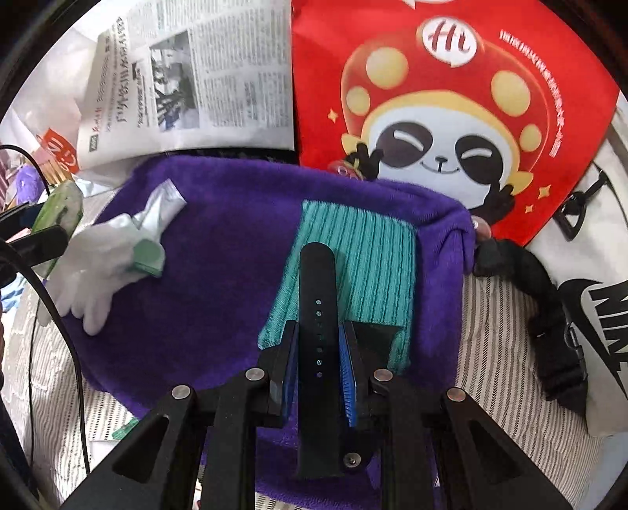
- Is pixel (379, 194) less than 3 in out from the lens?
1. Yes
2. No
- 2
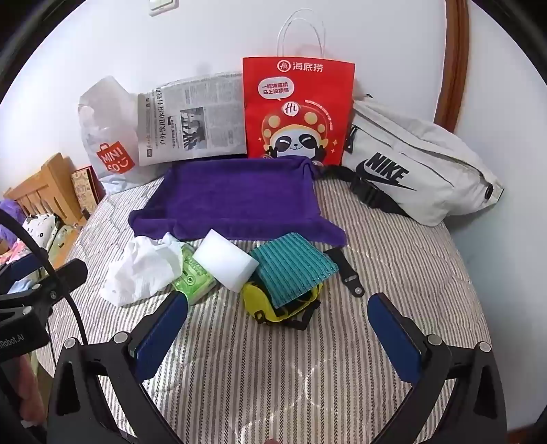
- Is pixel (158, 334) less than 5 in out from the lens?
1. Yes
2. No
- 1
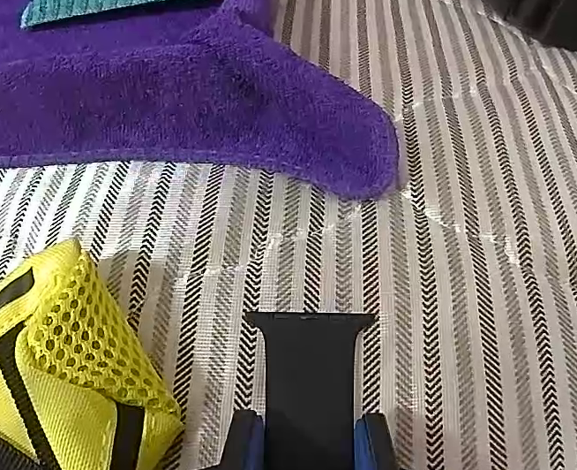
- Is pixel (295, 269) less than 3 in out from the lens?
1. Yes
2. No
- 2
